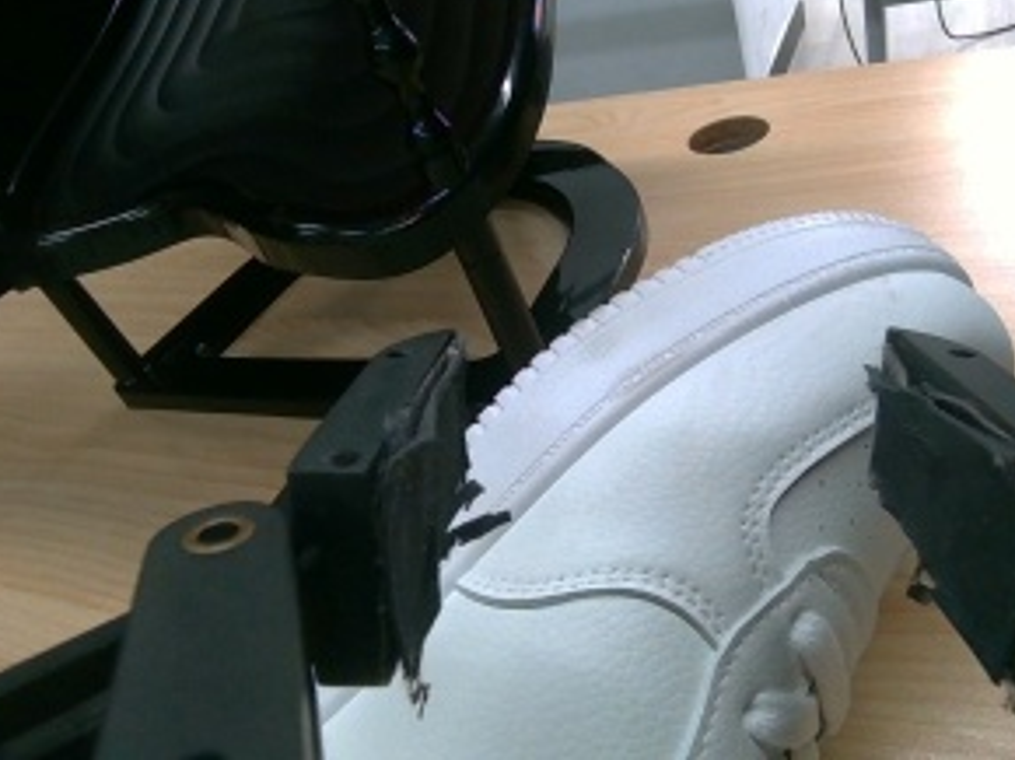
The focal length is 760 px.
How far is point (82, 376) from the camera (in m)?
0.447
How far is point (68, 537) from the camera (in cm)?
33.3
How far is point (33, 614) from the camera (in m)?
0.302
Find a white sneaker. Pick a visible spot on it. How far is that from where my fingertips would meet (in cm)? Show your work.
Where the fingertips would meet: at (664, 383), depth ≈ 11.2 cm
White sneaker: at (652, 625), depth ≈ 12.3 cm
Forward = object depth - fingertip depth = 12.3 - 11.2 = 1.1 cm
Right of the fingertips ≈ -0.1 cm
Down from the fingertips ≈ 4.0 cm
Total distance = sqrt(forward^2 + right^2 + down^2) = sqrt(1.1^2 + (-0.1)^2 + 4.0^2) = 4.1 cm
